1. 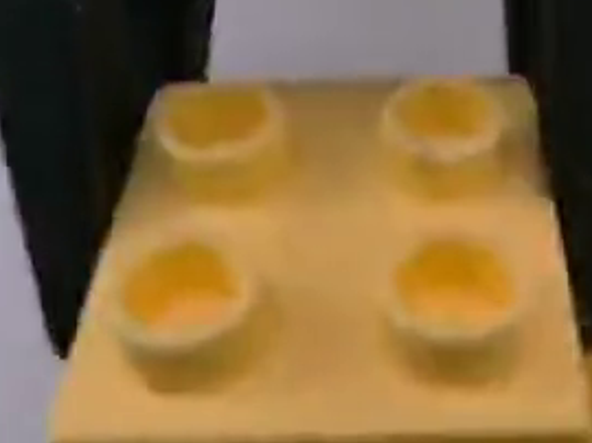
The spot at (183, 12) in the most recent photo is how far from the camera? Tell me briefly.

About 10.0 cm.

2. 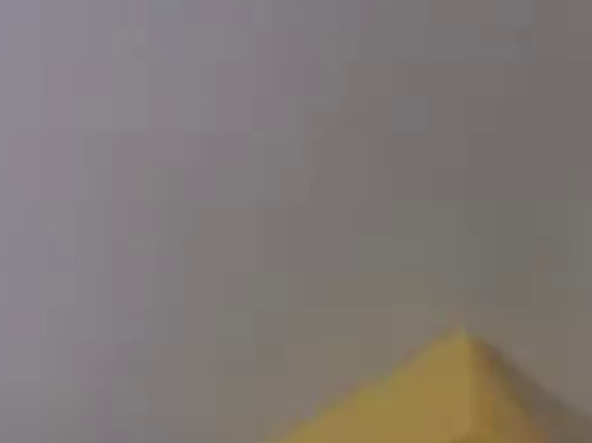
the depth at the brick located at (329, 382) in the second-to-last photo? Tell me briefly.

Roughly 5.3 cm from the viewpoint.

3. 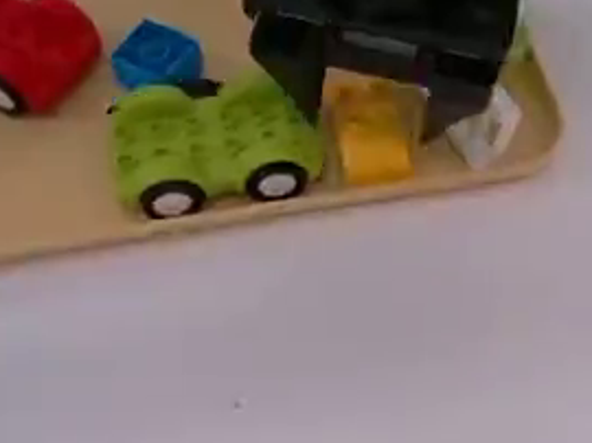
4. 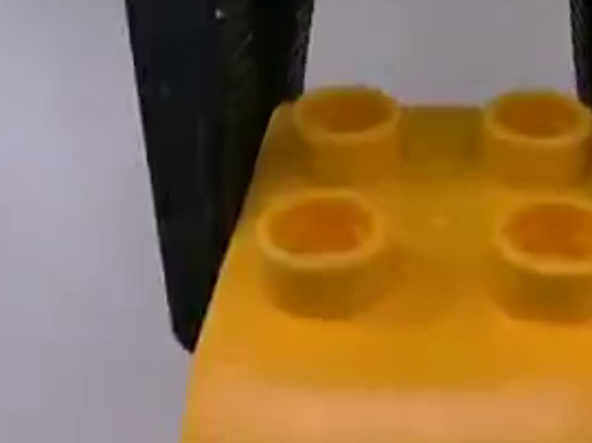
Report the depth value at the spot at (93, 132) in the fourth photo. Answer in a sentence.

I'd say 20.3 cm.

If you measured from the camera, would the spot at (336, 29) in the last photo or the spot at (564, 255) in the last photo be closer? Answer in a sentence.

The closer one is the spot at (564, 255) in the last photo.

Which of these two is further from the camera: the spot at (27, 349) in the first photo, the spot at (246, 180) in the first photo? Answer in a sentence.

The spot at (27, 349) in the first photo is more distant.

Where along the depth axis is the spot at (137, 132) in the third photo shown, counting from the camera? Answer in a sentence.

It's 41.8 cm away.

